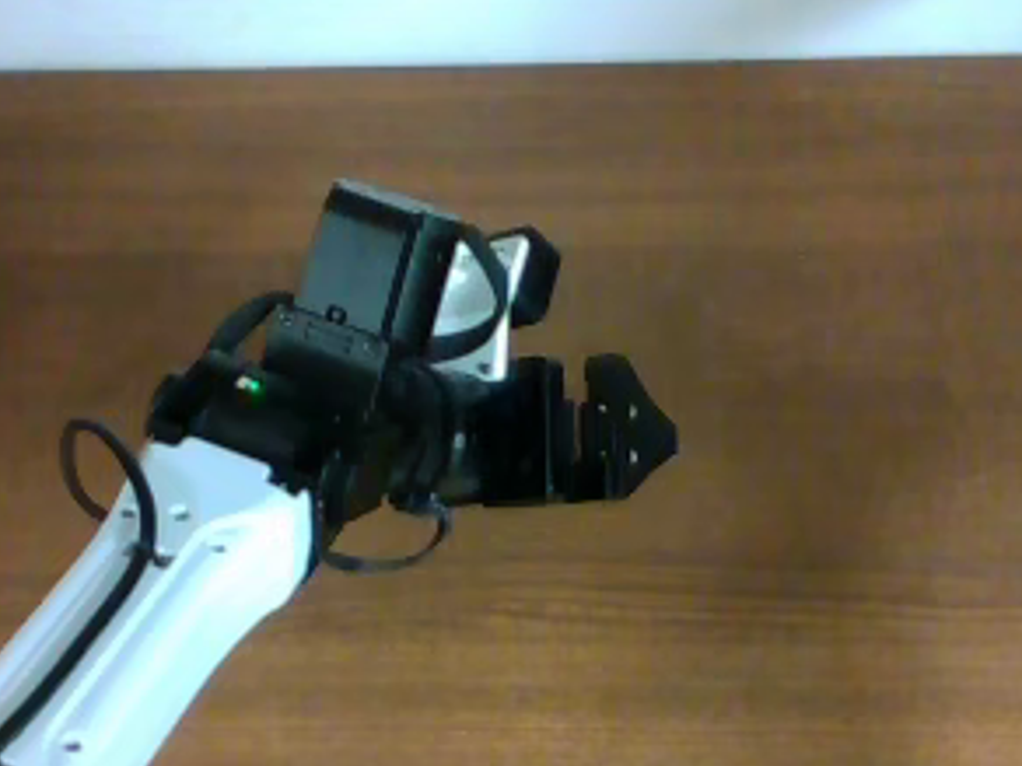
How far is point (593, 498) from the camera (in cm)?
71.9
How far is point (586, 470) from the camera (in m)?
0.722
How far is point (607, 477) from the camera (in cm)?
71.3
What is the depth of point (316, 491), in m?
0.574
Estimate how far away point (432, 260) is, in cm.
64.4
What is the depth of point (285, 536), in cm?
56.1
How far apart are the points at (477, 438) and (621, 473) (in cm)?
6.6
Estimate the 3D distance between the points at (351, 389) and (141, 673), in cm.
17.7
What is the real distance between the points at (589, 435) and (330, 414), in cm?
16.8
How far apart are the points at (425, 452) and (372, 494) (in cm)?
7.0
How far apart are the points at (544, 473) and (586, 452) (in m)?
0.024
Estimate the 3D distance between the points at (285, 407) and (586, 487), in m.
0.180
